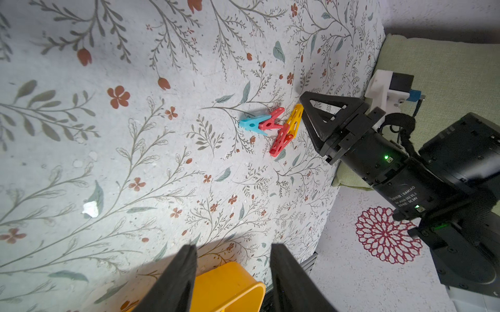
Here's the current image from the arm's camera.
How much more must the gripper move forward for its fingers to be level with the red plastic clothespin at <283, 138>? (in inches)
It's 8.5in.
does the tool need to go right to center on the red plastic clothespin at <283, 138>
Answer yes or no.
yes
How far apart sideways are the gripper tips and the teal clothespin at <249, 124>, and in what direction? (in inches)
0.6in to the right or so.
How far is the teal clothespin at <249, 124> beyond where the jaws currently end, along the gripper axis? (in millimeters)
Approx. 163mm.
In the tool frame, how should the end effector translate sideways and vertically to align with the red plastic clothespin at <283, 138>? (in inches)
It's 3.1in to the right and 0.9in down in the gripper's frame.
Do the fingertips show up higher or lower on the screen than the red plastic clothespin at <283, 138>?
The fingertips are lower in the frame.
